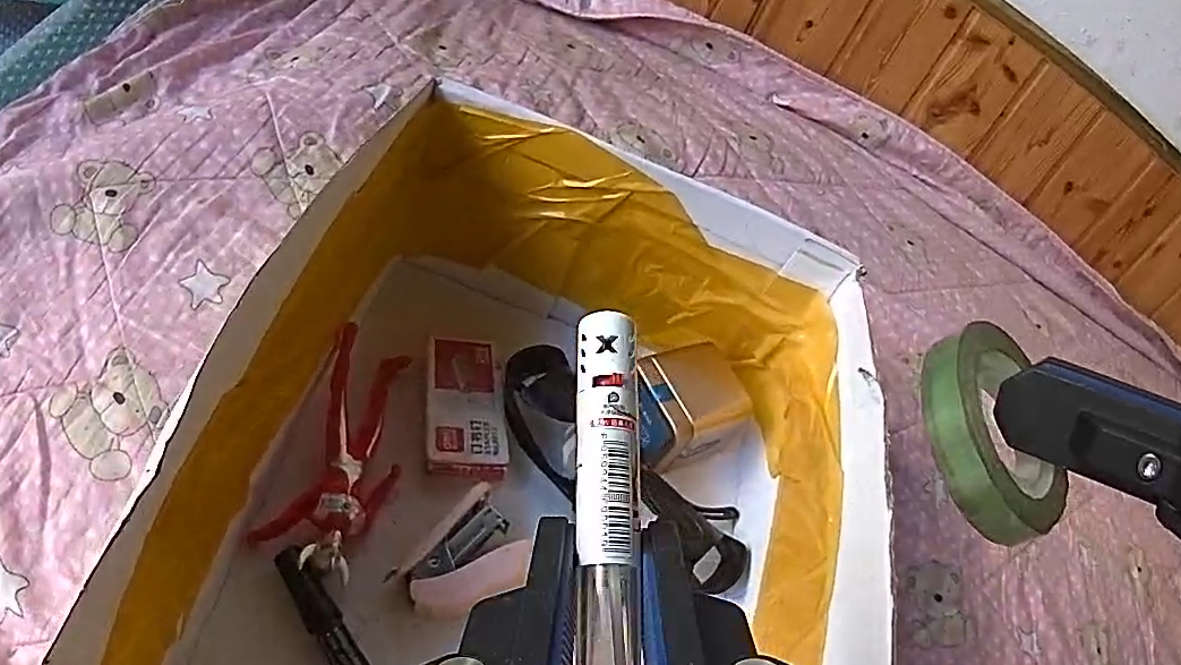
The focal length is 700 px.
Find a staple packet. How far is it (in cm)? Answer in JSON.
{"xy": [470, 419], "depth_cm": 32.2}
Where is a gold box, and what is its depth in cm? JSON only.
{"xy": [696, 397], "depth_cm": 33.5}
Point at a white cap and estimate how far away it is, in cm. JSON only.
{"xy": [606, 453], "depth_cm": 12.0}
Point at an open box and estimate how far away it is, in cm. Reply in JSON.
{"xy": [866, 453], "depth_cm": 26.0}
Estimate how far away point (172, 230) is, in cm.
33.0
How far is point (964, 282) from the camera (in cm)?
61.7
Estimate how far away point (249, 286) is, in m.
0.20
